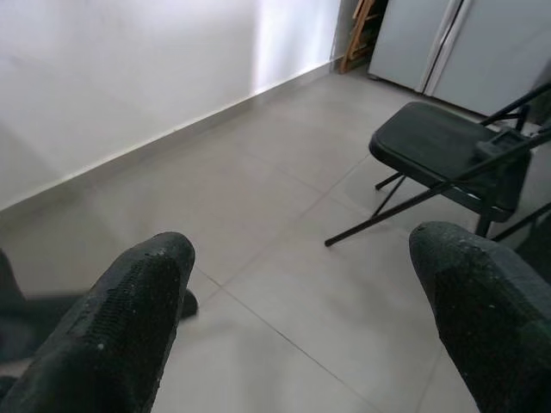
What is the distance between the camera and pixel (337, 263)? approximately 106.1 centimeters
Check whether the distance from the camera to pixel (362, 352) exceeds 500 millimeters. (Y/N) Y
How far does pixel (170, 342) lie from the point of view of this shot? approximately 8.9 centimeters
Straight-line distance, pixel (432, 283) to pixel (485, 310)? approximately 2.0 centimeters
